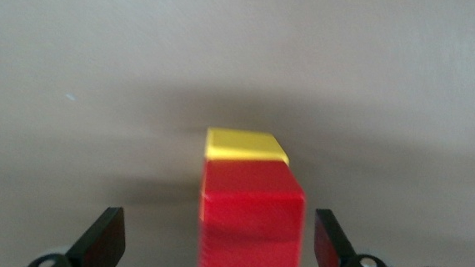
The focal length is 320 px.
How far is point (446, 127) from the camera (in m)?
0.261
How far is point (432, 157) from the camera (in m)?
0.264
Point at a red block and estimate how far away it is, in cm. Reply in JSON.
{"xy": [252, 209], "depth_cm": 15.0}
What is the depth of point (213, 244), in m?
0.152
